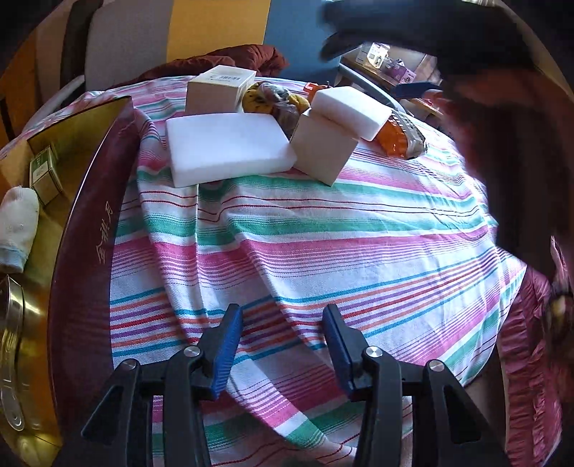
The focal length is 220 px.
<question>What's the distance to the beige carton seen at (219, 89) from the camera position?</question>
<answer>approx. 0.153 metres</answer>
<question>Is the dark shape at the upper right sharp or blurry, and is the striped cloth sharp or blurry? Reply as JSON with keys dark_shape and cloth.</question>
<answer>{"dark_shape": "blurry", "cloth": "sharp"}</answer>
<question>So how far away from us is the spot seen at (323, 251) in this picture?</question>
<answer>approx. 0.149 metres</answer>
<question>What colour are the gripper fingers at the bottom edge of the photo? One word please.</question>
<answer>Black</answer>
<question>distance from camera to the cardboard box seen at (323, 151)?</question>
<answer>approx. 0.167 metres</answer>
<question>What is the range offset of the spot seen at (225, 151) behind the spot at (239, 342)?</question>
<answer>approx. 0.030 metres</answer>
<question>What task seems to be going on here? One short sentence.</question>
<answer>A gripper seems to be picking items from a pile on striped cloth, probably to put them in the container on the left.</answer>
